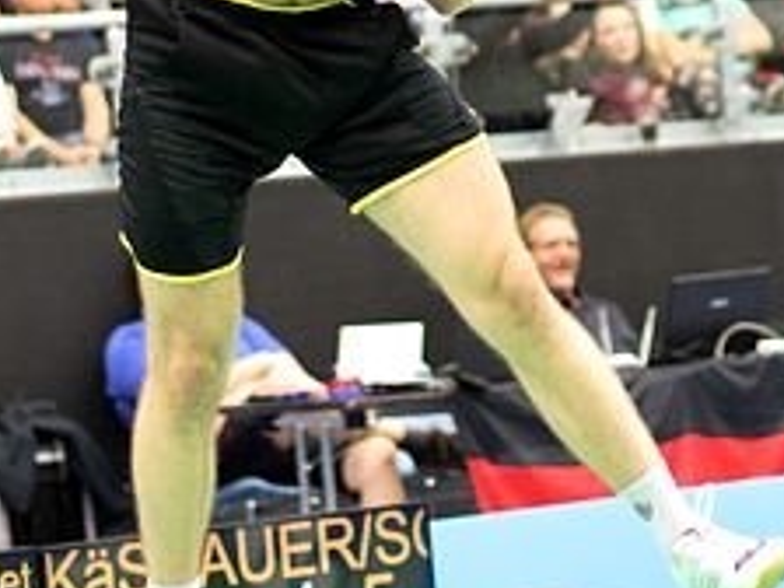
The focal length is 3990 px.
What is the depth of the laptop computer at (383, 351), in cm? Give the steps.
Edges: (334, 373), (430, 369)
Real size ≈ 34.4 cm
Size in pixels = √((430 - 334)² + (373 - 369)²) = 96 px
Depth = focal length × real size / size in pixels = 3990 × 34.4 / 96 = 1429.8 cm
